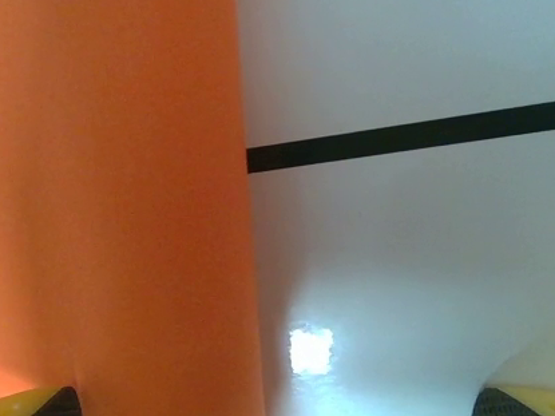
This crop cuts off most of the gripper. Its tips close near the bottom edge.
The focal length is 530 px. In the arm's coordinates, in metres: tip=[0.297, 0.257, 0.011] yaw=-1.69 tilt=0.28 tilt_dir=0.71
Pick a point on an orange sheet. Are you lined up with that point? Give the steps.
Orange sheet: at (46, 203)
Spot straight below the gripper: (284, 401)
Gap right in the image ≈ -0.039 m
Gap up in the image ≈ 0.037 m
Image right, in the arm's axes = (cos(yaw), sin(yaw)) = (cos(-1.69), sin(-1.69)) = (-0.119, -0.993)
Image up, in the arm's axes = (-sin(yaw), cos(yaw)) = (0.993, -0.119)
Move = gap right × image right + gap up × image up = -0.039 × (-0.119, -0.993) + 0.037 × (0.993, -0.119) = (0.041, 0.034) m
New position = tip + move = (0.297, 0.257) + (0.041, 0.034) = (0.338, 0.291) m
Distance to move = √(0.041² + 0.034²) = 0.053 m
Lined up (within 0.02 m)? 0.053 ≥ 0.02, so no
